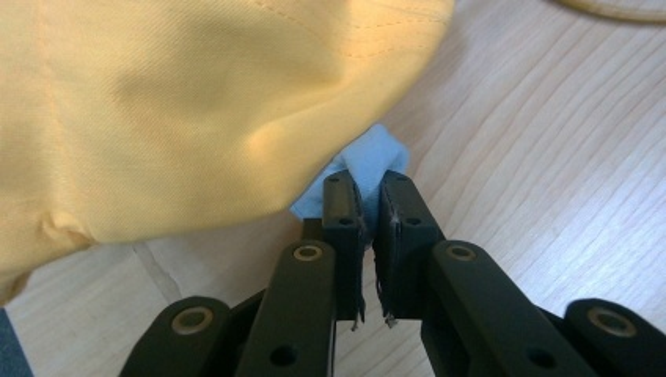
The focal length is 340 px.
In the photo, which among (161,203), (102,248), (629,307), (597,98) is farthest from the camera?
(102,248)

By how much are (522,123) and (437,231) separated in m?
0.112

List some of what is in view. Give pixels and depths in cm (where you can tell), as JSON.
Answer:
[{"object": "yellow cloth", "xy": [195, 102]}, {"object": "light blue brim", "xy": [377, 157], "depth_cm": 10.9}]

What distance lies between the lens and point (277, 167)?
0.354 ft

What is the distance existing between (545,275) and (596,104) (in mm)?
83

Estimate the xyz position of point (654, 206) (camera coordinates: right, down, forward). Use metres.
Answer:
(0.134, 0.007, 0.141)

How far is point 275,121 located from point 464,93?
0.353 feet

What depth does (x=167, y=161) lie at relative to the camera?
93 mm

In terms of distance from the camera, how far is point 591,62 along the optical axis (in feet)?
0.527

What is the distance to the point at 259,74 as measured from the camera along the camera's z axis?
0.333 feet

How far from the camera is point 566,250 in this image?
0.471ft

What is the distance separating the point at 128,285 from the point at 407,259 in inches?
6.32

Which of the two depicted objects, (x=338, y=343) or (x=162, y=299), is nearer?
(x=338, y=343)

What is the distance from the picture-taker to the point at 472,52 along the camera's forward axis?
17.3 cm

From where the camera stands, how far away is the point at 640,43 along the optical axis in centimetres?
15.8

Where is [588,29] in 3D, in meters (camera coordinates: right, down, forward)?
(0.124, -0.078, 0.165)

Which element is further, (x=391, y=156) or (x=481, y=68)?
(x=481, y=68)

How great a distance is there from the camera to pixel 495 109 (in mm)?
164
